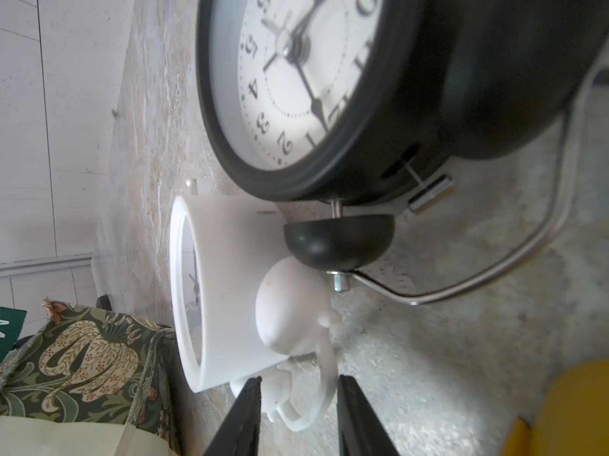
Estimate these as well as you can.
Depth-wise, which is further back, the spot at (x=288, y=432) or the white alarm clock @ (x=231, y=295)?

The spot at (x=288, y=432)

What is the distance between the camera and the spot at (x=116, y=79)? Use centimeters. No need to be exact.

36 centimeters

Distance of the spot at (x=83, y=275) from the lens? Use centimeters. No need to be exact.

76 centimeters

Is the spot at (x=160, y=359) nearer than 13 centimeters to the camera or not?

No

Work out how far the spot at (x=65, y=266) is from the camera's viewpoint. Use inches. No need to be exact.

29 inches

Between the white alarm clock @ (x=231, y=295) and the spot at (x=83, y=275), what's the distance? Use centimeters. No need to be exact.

93 centimeters

